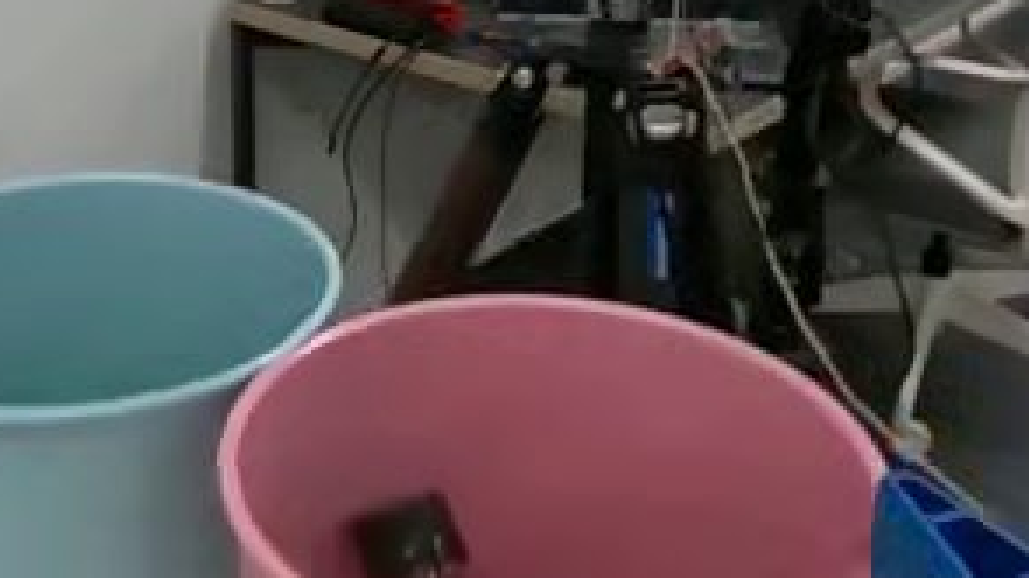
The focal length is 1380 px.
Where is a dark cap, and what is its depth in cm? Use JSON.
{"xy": [411, 537], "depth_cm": 41.2}
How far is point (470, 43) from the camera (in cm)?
181.4
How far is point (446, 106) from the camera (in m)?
2.35
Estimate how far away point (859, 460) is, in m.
0.34
